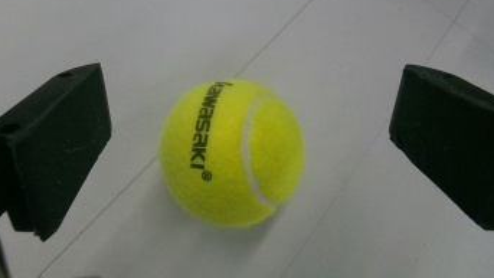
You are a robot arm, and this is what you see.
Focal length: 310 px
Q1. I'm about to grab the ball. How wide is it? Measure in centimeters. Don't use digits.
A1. six centimetres

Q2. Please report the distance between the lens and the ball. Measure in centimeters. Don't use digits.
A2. twelve centimetres

